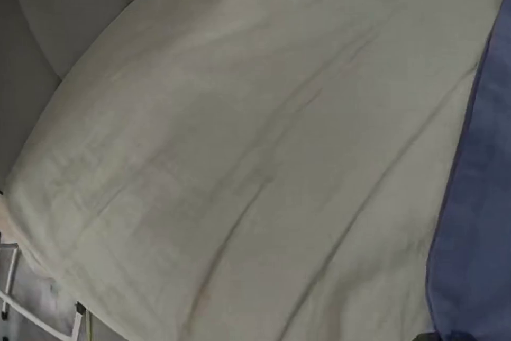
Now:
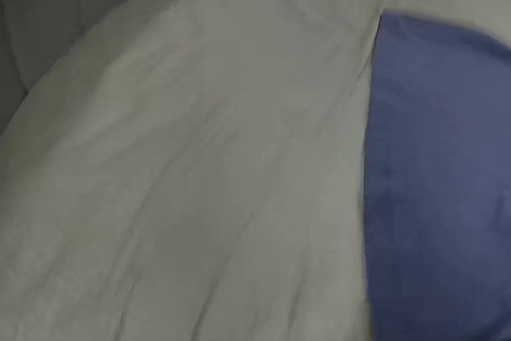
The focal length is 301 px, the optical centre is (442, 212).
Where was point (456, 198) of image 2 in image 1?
out of view
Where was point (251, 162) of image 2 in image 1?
[408, 91]
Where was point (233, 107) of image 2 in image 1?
[385, 34]
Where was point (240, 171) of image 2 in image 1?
[396, 97]
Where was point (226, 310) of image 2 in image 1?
[369, 237]
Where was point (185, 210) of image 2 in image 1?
[330, 125]
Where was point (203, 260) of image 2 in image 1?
[347, 180]
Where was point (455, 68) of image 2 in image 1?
out of view
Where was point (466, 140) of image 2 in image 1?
out of view
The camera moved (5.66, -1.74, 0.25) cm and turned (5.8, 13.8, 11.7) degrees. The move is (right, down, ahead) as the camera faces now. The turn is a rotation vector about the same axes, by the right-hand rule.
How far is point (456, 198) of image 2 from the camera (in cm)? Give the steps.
Match in image 1: out of view, so can't triangulate
Estimated depth ~ 24.3 cm
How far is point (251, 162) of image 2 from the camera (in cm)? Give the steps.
Match in image 1: (408, 91)
Lens distortion: too large to triangulate
Estimated depth ~ 19.9 cm
